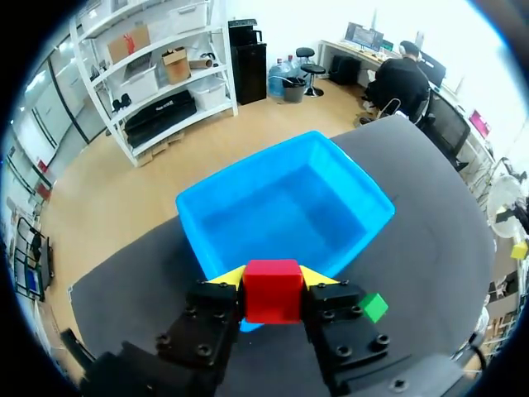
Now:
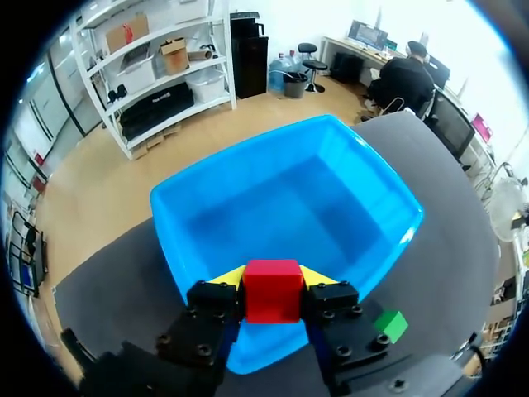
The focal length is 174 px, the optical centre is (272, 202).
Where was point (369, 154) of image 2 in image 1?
[349, 164]
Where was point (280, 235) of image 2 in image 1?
[278, 231]
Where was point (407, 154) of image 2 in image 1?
[394, 158]
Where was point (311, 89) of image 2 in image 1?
[310, 93]
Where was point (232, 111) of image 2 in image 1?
[234, 117]
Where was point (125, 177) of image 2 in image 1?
[131, 183]
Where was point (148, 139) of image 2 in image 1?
[153, 146]
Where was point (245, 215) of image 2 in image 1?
[250, 216]
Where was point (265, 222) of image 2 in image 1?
[266, 221]
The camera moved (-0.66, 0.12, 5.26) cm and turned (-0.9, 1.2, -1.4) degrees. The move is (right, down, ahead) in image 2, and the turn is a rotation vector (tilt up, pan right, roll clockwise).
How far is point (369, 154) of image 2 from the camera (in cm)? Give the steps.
In image 1: (349, 164)
Lens distortion: too large to triangulate
Depth ≈ 16.9 cm
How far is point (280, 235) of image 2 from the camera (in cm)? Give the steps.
In image 1: (278, 231)
Lens distortion: small
Without the rotation = (278, 231) rotated by (0.9, -1.2, 1.4) degrees = (274, 228)
Disparity in y = 228 - 235 = -7 px, too small to triangulate
Depth ≈ 18.9 cm
